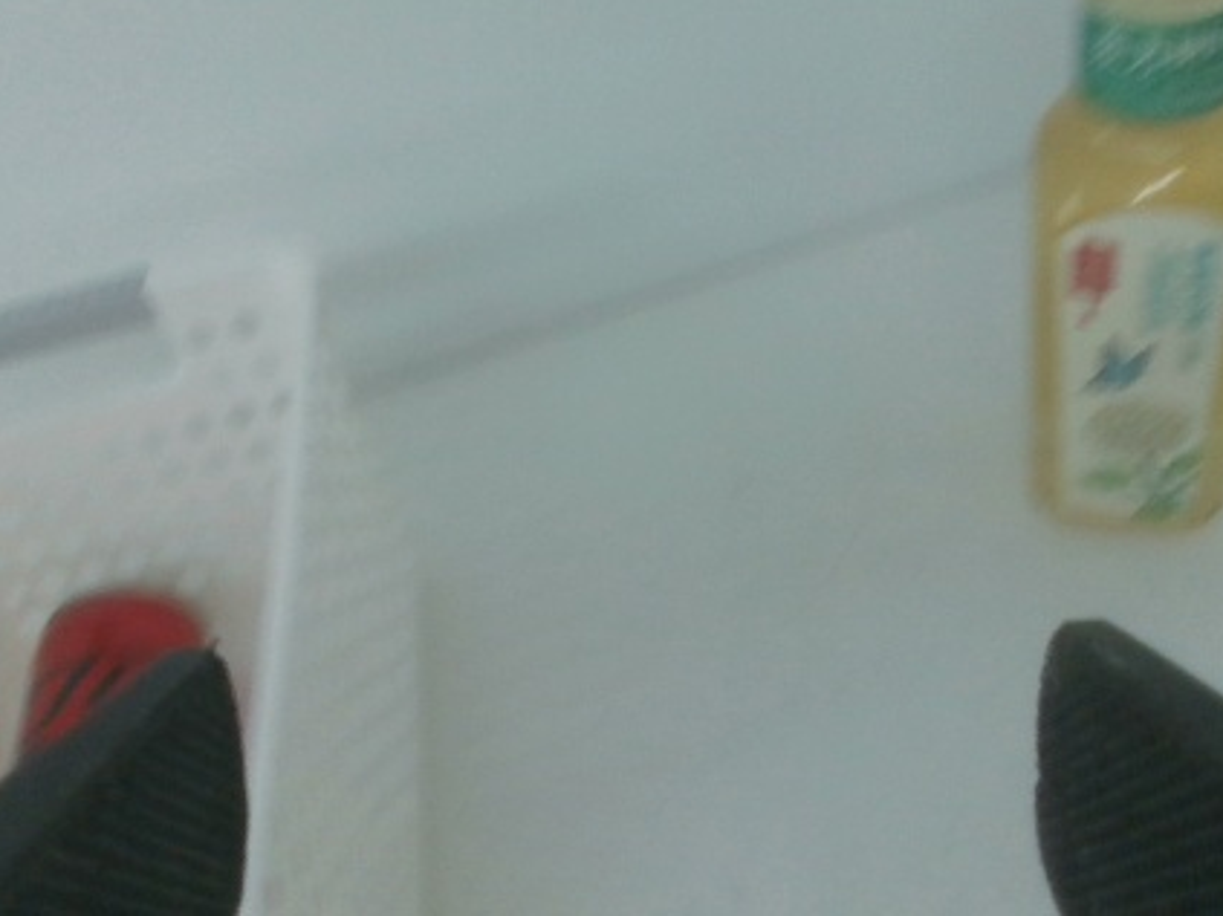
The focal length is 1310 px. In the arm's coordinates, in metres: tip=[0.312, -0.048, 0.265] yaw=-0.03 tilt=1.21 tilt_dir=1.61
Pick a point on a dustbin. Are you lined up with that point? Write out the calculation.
Dustbin: at (299, 455)
Where the gripper would land if lowered straight down: below the image
Error right in the image ≈ -0.105 m
Error up in the image ≈ 0.170 m
Image right, in the arm's axes = (cos(yaw), sin(yaw)) = (cos(-0.03), sin(-0.03)) = (1.000, -0.030)
Image up, in the arm's axes = (-sin(yaw), cos(yaw)) = (0.030, 1.000)
Move = error right × image right + error up × image up = -0.105 × (1.000, -0.030) + 0.170 × (0.030, 1.000) = (-0.100, 0.173) m
Goal = tip + move = (0.312, -0.048) + (-0.100, 0.173) = (0.212, 0.125) m
Distance to move = √((-0.100)² + 0.173²) = 0.200 m
Lined up (within 0.02 m)? 0.200 ≥ 0.02, so no
